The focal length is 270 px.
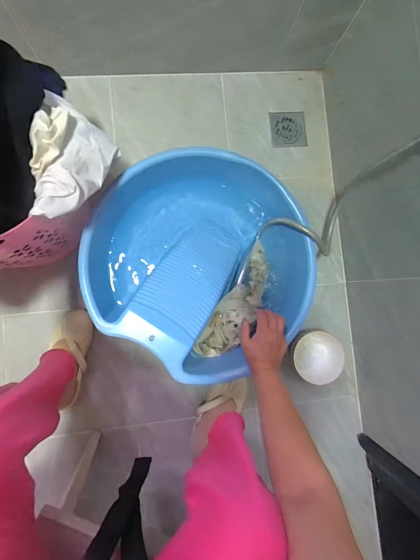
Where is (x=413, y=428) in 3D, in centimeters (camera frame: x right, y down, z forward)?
(43.3, 31.6, 60.1)

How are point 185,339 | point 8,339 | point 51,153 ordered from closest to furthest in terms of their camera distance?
1. point 51,153
2. point 185,339
3. point 8,339

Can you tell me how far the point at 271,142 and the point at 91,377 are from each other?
2.618 ft

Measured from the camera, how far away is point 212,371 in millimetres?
583

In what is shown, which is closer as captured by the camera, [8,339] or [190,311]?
[190,311]

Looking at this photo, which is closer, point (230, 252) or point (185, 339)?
point (185, 339)

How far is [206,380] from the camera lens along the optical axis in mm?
544

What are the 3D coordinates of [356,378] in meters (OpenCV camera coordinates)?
(0.393, 0.264, 0.754)

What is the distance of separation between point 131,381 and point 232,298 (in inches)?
13.41

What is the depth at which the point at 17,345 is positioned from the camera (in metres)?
0.666

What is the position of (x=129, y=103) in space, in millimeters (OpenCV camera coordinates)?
(-218, -476, 724)

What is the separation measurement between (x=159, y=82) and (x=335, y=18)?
43.3 centimetres

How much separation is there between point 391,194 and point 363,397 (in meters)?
0.517

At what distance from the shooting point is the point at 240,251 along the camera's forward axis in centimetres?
70.5

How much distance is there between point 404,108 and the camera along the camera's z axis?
54.9cm

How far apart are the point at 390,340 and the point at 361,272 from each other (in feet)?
0.553

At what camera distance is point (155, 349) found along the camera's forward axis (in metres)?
0.537

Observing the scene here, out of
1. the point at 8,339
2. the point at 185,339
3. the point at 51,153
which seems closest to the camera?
the point at 51,153

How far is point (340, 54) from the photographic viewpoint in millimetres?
712

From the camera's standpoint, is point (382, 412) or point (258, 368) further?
point (382, 412)

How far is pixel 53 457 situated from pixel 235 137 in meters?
0.970

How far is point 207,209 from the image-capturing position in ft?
2.318

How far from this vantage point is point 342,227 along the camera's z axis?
0.745m
